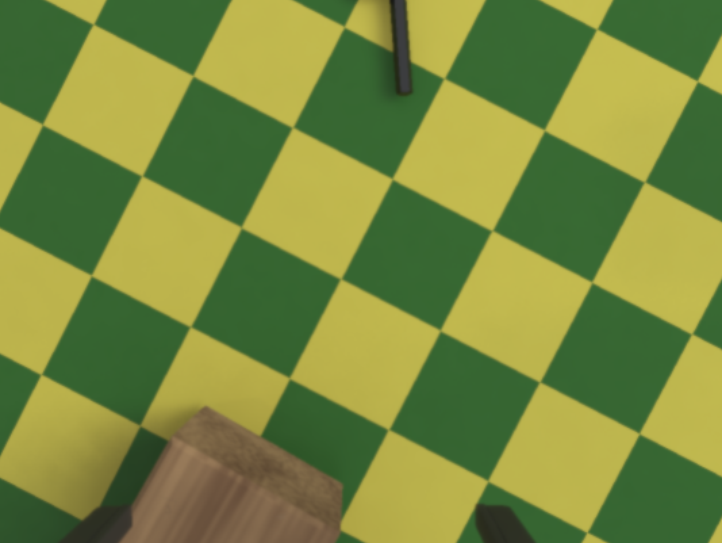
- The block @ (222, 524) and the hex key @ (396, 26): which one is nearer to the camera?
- It's the block.
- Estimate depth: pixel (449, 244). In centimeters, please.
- 16.3 cm or so.
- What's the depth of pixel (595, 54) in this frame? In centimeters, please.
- The camera is 16.4 cm from pixel (595, 54).
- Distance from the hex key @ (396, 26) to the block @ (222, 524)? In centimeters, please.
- I'd say 13.9 cm.
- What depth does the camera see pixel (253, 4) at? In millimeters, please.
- About 162 mm.
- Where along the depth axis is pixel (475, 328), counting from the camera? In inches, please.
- Estimated at 6.4 in.
